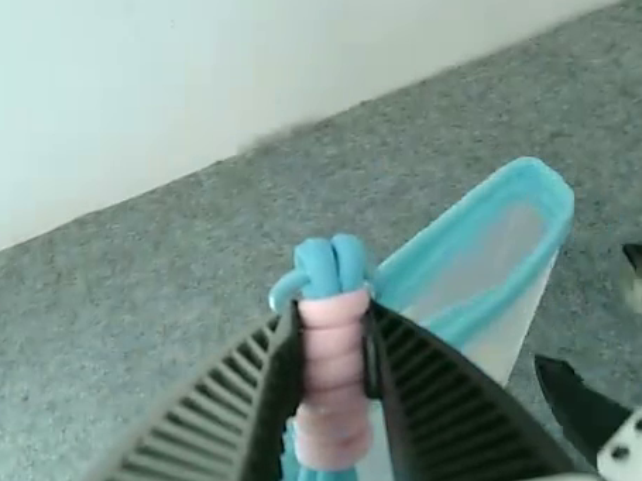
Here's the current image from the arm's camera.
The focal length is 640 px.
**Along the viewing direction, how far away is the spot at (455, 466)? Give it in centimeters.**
I'd estimate 8.4 cm.

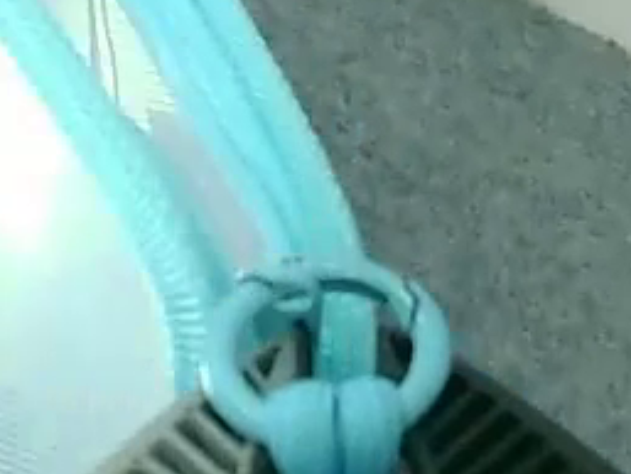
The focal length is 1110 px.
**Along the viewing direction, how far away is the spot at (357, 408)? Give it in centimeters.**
I'd estimate 10.9 cm.

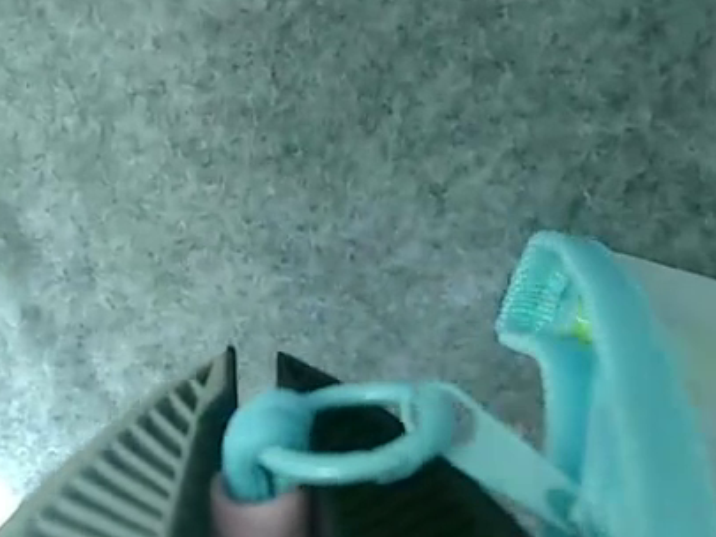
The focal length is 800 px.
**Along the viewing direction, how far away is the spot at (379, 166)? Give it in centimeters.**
I'd estimate 16.7 cm.

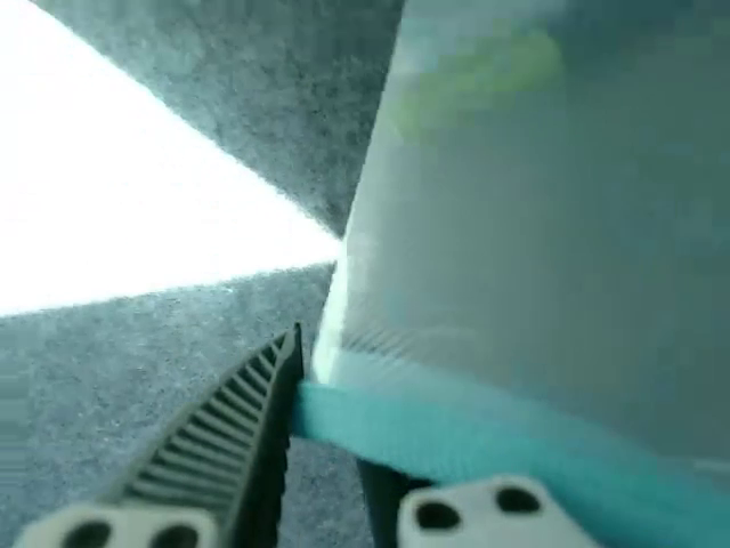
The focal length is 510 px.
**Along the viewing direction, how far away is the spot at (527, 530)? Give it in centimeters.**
I'd estimate 6.9 cm.

